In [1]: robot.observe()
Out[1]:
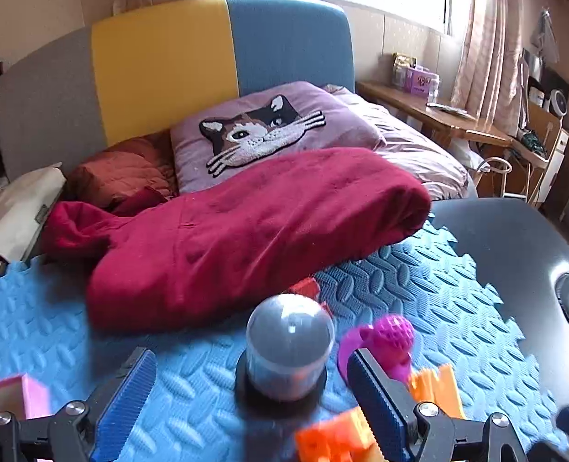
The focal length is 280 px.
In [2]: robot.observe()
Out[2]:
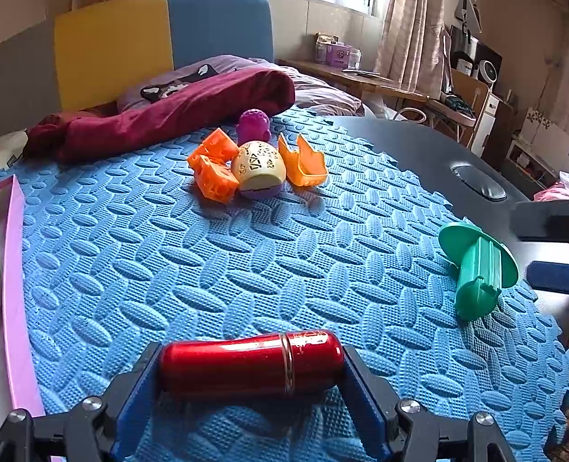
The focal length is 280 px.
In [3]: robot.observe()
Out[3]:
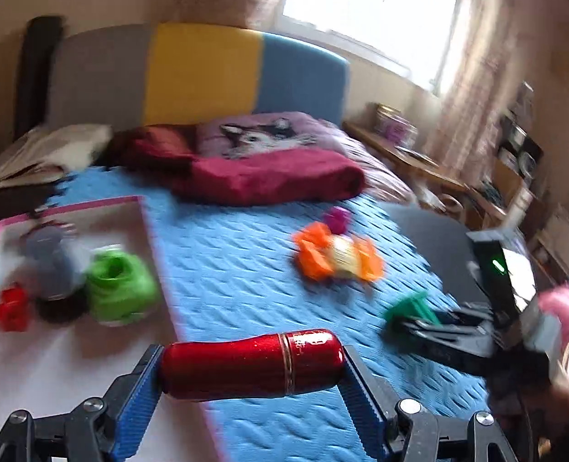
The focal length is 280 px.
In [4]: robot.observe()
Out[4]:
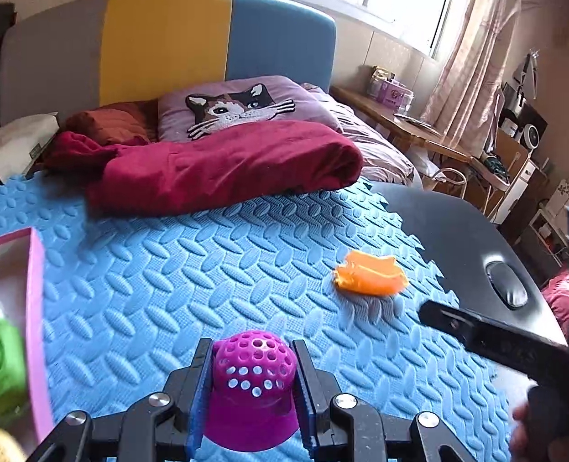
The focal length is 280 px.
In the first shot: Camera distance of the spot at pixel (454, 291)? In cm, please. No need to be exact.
The depth is 23cm.
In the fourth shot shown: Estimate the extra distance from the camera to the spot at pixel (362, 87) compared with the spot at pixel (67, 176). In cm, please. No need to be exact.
It's 99cm farther away.
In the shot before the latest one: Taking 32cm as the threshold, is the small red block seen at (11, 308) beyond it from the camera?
no
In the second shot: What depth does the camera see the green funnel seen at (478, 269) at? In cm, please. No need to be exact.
Its depth is about 14cm.
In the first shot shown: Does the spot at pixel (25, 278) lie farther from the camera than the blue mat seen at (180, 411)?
yes
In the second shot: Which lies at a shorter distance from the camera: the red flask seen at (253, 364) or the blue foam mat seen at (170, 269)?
I'd say the red flask.
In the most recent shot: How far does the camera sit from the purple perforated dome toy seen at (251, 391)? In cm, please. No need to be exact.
It's about 9cm away.
